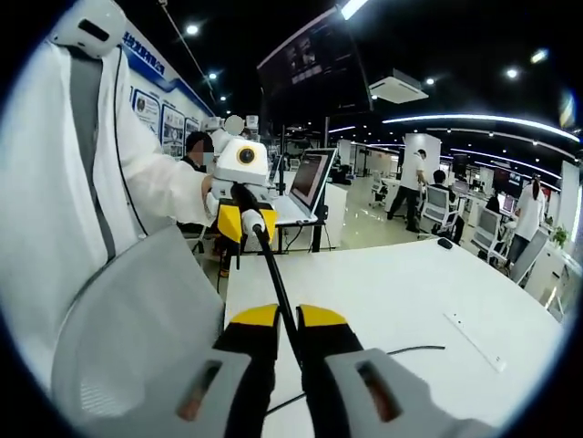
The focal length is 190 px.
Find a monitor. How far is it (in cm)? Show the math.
Pixel: (314, 168)
Opposite edges: (300, 207), (321, 148)
Span in pixels = sqrt((321 - 300)^2 + (207 - 148)^2) = 63 px
Physical span ≈ 23.8 cm
Distance from the camera = focal length * physical span / span in pixels = 190 * 23.8 / 63 = 71.8 cm
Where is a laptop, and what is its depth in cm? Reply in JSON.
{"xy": [294, 207], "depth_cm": 74.7}
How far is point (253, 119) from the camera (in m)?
4.114
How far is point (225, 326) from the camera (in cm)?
36.5
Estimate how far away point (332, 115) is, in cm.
54.5
